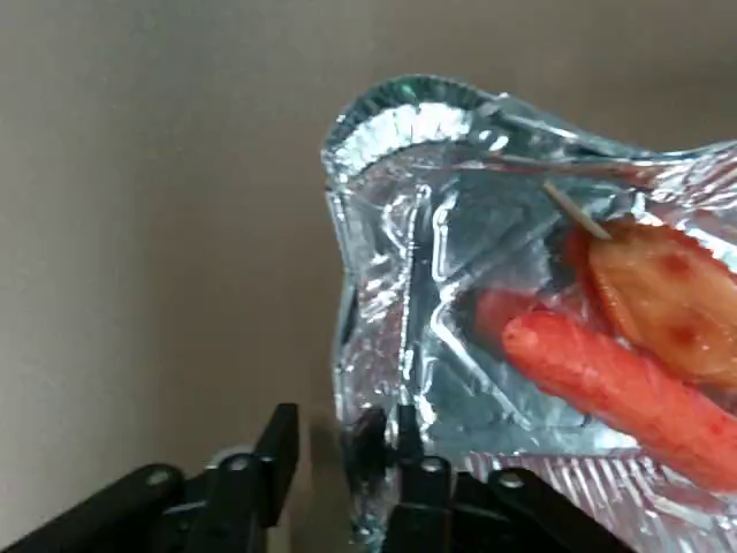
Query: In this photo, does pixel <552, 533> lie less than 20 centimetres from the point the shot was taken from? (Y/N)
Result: Y
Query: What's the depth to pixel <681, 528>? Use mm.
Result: 134 millimetres
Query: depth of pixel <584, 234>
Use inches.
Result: 5.3 inches
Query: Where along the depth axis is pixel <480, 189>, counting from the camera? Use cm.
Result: 13.5 centimetres
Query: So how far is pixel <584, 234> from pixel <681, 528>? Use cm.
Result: 9.4 centimetres
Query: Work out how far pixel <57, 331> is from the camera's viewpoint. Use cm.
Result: 16.9 centimetres
